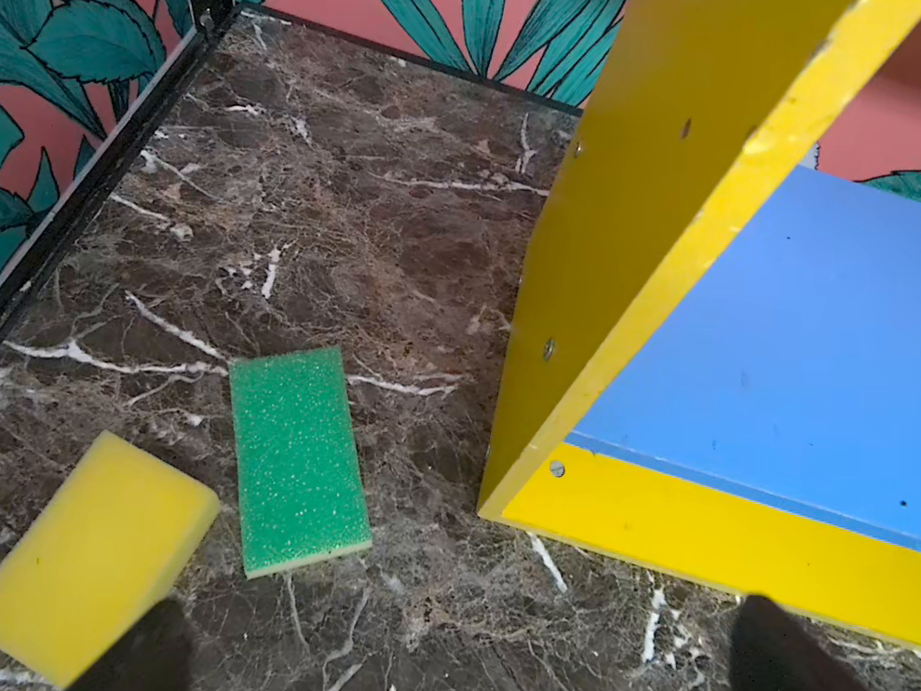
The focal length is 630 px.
From the camera's angle, does the bright green sponge located at (297, 458) head right if it's pushed at the yellow sponge located at (92, 554)?
Options: no | yes
Answer:
no
Which side should I shove the bright green sponge located at (297, 458) from, right or left, so it slides out of the frame across the more distant side edge?
Options: left | right
Answer:
left
